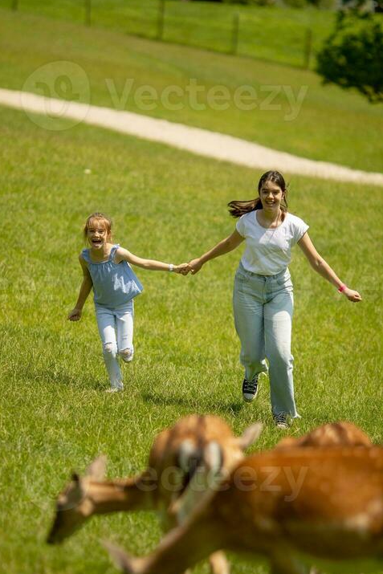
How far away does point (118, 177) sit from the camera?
60.4 feet

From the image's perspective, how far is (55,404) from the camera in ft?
27.8

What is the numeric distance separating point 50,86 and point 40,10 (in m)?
19.1

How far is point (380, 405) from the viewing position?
9.95 m

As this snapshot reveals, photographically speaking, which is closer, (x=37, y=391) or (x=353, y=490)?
(x=353, y=490)

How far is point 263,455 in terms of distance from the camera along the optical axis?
473cm

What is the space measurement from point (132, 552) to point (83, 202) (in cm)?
1105

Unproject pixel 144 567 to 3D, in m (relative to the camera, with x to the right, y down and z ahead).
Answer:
(-0.23, 1.34, 4.51)

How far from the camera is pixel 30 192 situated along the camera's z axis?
53.3 ft

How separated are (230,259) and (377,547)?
11285mm

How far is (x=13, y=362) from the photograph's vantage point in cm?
972

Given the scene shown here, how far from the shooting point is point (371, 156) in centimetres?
2942

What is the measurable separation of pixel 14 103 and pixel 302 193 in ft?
31.7

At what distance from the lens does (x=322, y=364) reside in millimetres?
11389

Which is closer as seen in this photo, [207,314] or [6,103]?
[207,314]

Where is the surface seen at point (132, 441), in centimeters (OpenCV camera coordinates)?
(-48, 126, 777)

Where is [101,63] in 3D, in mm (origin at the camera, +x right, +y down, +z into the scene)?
(-3269, -8147, 34775)

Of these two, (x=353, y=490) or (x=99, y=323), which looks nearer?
(x=353, y=490)

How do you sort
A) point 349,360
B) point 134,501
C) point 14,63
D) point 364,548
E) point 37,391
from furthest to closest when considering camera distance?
point 14,63 > point 349,360 > point 37,391 > point 134,501 > point 364,548

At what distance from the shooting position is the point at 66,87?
30.9m

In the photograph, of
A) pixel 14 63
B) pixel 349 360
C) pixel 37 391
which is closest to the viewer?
pixel 37 391

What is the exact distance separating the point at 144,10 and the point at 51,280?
40.5 meters

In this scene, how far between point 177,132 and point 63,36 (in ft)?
44.0
